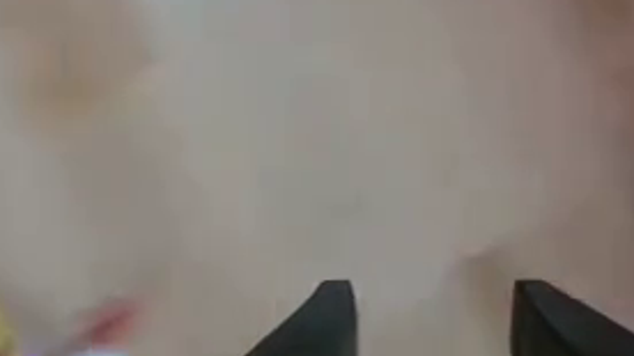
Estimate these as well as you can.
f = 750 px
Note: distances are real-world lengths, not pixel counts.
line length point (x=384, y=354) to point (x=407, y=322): 0.9 centimeters
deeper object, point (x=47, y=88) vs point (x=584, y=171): Point (x=47, y=88)
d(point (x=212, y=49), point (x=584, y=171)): 9.6 centimeters
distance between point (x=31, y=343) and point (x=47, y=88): 6.6 centimeters
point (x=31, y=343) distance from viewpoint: 19.1 centimeters
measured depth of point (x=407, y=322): 17.0 centimeters
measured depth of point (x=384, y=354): 17.0 centimeters
